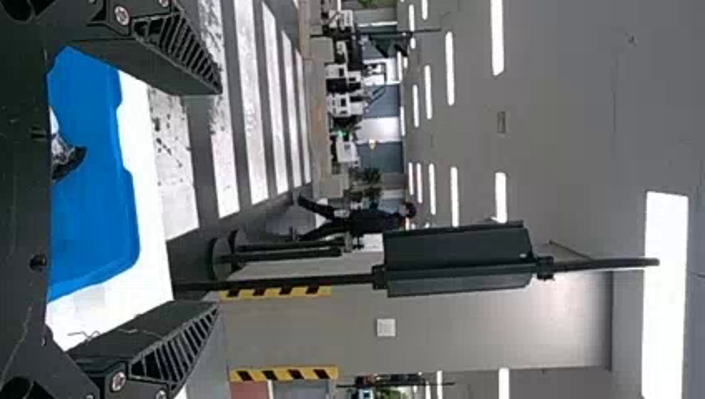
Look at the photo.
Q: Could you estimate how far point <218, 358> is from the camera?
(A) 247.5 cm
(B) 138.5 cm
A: (A) 247.5 cm
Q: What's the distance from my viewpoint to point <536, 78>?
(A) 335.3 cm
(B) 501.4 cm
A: (A) 335.3 cm
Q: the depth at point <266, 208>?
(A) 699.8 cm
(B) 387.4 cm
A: (B) 387.4 cm
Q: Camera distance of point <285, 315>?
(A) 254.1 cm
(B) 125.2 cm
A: (A) 254.1 cm
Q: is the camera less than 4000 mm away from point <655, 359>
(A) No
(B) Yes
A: (B) Yes
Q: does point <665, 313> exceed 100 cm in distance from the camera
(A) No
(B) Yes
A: (B) Yes
